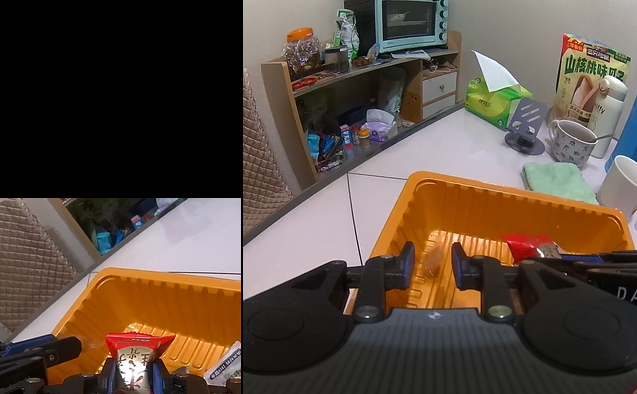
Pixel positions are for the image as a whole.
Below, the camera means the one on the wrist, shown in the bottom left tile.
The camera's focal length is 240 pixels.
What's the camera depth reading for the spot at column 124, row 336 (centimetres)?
Depth: 15.2 cm.
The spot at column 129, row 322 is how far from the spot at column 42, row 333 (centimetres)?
My estimate is 17.8 cm.
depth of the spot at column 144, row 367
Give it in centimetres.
I'd say 12.9 cm.
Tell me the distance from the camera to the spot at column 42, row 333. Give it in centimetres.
40.3 cm.
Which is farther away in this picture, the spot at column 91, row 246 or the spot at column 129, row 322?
The spot at column 91, row 246 is further.
